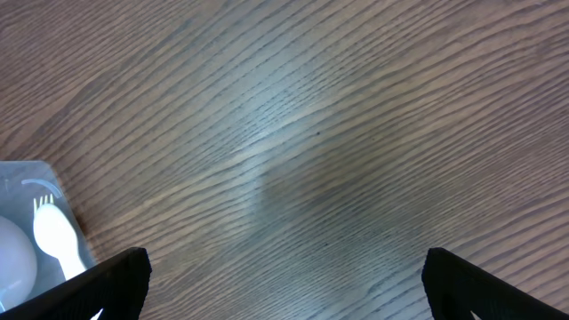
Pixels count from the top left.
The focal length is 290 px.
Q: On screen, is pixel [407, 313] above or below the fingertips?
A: Below.
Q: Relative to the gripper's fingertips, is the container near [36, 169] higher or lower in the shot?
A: Higher.
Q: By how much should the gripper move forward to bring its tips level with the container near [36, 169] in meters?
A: 0.17 m.
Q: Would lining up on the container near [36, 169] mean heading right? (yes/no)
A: No.
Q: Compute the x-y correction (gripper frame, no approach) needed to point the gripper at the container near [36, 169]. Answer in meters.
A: 0.23 m left, then 0.05 m down.
